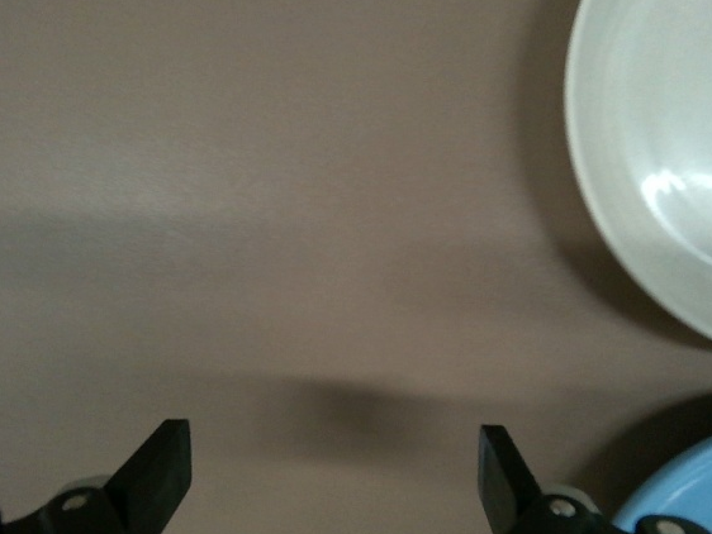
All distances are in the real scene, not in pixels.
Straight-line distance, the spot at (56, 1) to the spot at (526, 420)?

10.7 inches

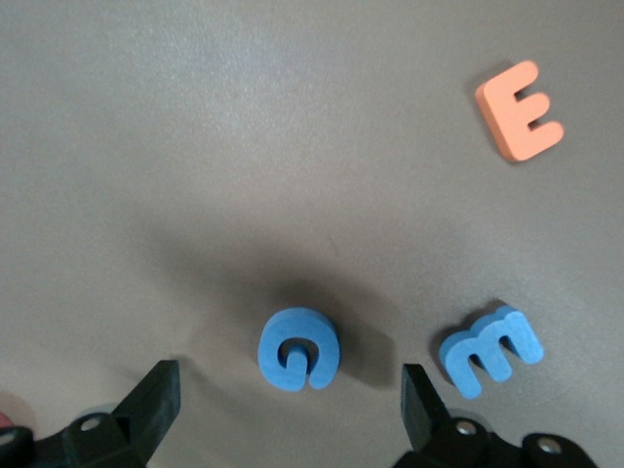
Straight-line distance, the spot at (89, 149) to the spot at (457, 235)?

5.6 inches

